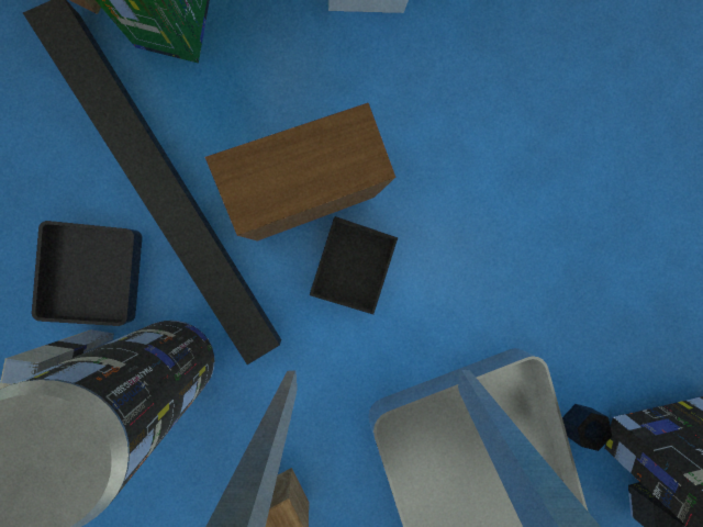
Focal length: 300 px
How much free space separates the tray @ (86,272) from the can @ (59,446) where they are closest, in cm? 1.0 cm
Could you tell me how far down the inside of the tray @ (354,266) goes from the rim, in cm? 1.2 cm
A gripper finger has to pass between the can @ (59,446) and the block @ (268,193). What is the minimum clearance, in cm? 8.3 cm
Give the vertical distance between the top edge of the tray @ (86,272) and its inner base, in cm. 0.9 cm
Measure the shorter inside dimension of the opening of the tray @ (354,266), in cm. 5.0 cm
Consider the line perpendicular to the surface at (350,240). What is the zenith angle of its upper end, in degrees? 0°
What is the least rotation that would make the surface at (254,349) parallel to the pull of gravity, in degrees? 90°
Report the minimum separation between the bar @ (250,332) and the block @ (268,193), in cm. 2.5 cm
